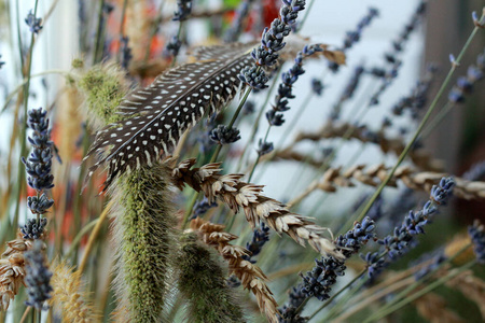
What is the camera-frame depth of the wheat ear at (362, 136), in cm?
56.2
